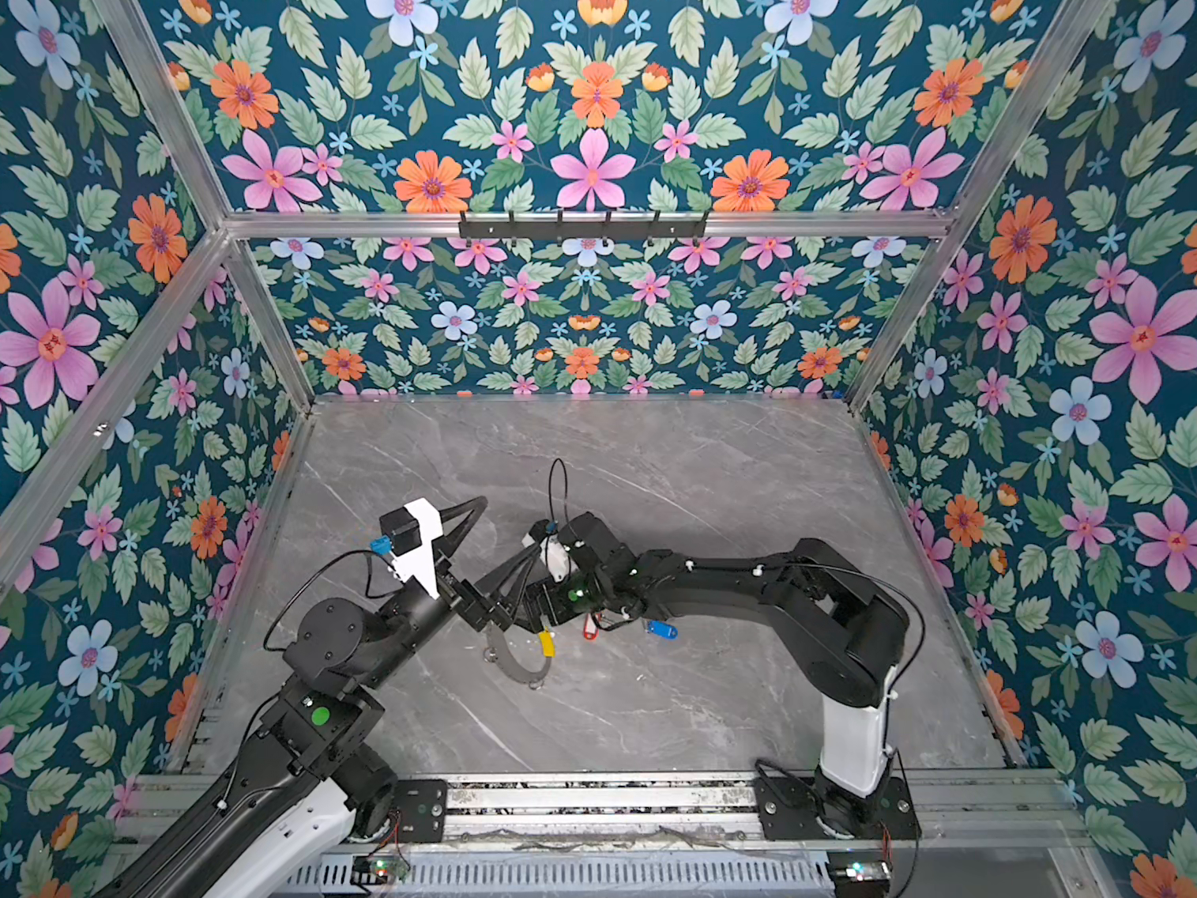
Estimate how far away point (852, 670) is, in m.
0.490
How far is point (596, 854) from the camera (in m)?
0.725
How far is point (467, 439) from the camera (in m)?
1.166
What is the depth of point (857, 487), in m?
1.092
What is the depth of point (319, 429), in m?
1.193
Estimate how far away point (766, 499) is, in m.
1.080
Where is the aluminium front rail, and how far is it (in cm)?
(649, 809), 76.6 cm
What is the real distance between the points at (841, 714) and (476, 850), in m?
0.476
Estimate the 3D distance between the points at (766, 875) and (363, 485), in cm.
86.3
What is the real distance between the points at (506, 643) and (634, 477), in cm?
39.5
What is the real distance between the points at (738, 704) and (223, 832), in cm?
66.3
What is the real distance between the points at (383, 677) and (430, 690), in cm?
33.9
